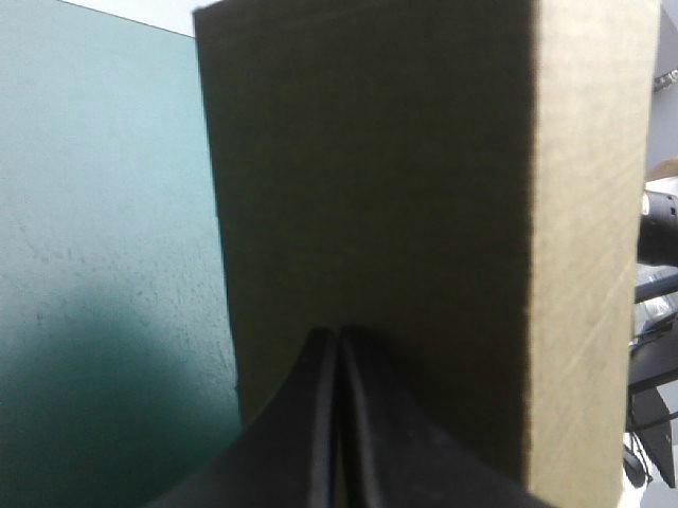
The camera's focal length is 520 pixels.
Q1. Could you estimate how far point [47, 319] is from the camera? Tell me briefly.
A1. Roughly 391 millimeters.

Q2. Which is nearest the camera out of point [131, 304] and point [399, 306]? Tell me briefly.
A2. Point [399, 306] is the nearer one.

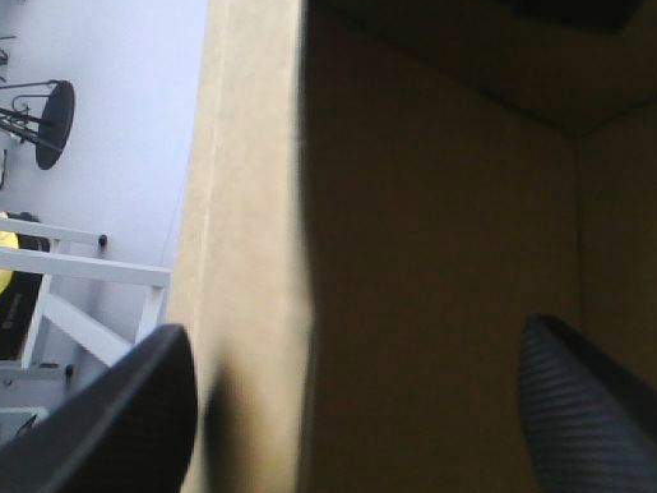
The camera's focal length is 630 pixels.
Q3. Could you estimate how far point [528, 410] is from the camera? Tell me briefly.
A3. Roughly 115 millimeters.

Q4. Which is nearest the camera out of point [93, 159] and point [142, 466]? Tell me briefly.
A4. Point [142, 466] is the nearer one.

